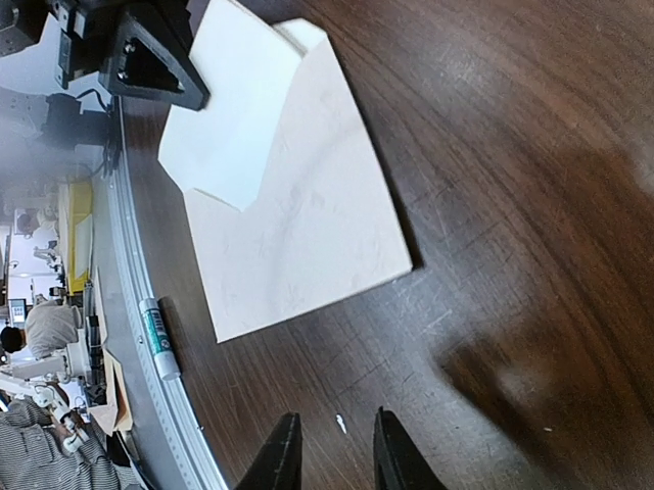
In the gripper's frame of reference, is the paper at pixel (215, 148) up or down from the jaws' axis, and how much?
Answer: up: 6 cm
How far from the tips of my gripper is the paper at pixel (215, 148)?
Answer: 17 cm
